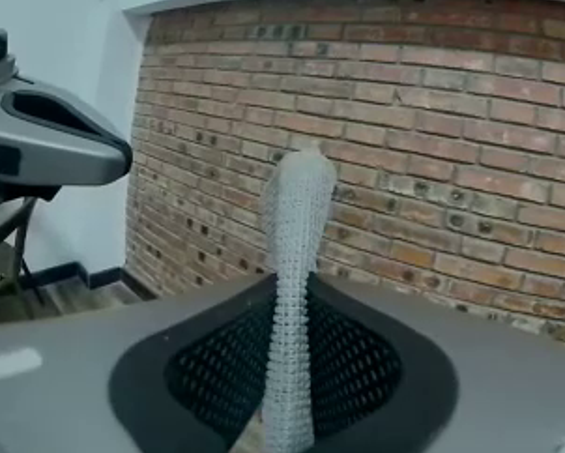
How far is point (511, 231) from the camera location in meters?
0.60

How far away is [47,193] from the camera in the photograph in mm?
182

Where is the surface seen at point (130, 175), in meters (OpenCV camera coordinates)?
(-0.780, -0.227, 1.345)

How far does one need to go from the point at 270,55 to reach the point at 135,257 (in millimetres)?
1234

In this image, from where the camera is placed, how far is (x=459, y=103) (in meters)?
0.58

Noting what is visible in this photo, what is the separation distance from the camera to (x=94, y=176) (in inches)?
5.92

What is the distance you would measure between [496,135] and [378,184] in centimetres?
33.1

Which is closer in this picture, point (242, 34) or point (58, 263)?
point (242, 34)

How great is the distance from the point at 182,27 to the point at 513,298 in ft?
4.96

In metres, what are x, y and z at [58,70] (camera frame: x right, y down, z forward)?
(-1.009, -0.608, 0.934)

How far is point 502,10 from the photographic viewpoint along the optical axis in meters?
0.45

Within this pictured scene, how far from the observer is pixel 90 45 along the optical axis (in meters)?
0.97

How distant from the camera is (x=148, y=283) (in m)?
1.45

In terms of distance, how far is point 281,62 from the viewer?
2.596 ft

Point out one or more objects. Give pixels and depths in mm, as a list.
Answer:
- cloth [292, 285]: 104 mm

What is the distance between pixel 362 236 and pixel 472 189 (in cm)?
32.4

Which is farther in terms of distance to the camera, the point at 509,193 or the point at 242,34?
the point at 242,34

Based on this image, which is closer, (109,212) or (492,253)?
(492,253)
